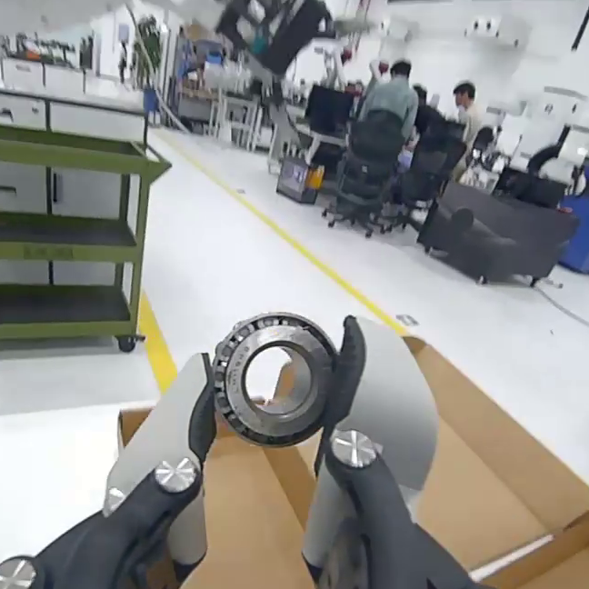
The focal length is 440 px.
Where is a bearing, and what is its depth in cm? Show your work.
Position in the image: (231, 387)
Edges: (255, 443), (284, 313)
Size in the image = √((284 - 255)² + (443 - 313)²) = 133 px
Physical size ≈ 4.0 cm
Depth = focal length × physical size / size in the image = 440 × 4.0 / 133 = 13.2 cm
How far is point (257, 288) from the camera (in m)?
2.565
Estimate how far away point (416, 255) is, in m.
3.737
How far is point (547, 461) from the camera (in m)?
0.480
